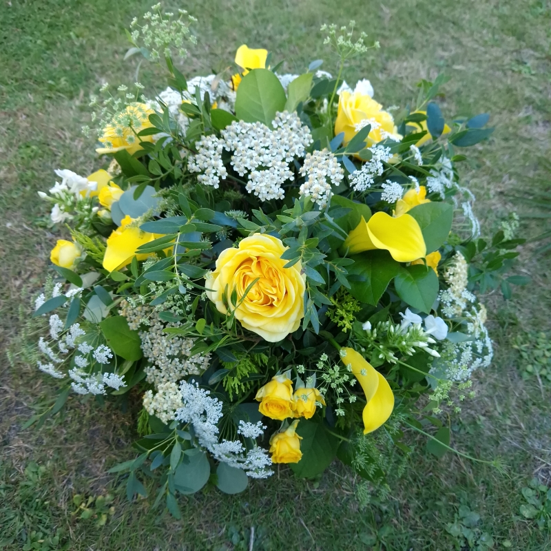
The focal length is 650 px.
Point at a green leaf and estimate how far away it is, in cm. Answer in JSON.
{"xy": [260, 97], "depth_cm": 62.7}
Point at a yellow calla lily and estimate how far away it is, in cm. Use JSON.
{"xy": [370, 390], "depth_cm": 57.1}
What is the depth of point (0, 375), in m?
0.824
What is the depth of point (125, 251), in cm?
58.8
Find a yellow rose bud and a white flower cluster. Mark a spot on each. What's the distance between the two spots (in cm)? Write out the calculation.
Yellow rose bud: pixel (264, 293), depth ≈ 53.8 cm
White flower cluster: pixel (254, 154), depth ≈ 56.4 cm
Difference in the image plane ≈ 12.0 cm
Depth difference = 56.4 - 53.8 = 2.6 cm
Distance = √(difference in the image plane² + depth difference²) = √(12.0² + 2.6²) = 12.3 cm
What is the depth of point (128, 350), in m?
0.616
